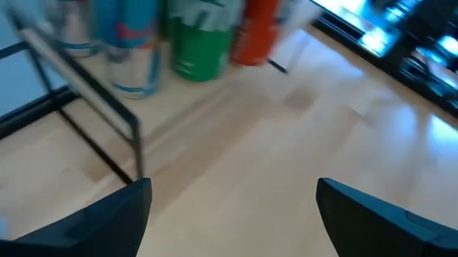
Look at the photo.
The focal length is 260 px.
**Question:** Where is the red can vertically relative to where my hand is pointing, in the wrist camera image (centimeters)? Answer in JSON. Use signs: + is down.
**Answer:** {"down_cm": -7}

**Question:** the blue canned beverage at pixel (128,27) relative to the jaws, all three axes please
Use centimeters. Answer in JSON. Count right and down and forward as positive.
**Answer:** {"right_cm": -7, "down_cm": -7, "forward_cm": 12}

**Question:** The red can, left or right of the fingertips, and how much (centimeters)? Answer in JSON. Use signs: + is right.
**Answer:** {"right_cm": 4}

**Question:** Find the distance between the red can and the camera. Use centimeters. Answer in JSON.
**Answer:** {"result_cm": 28}

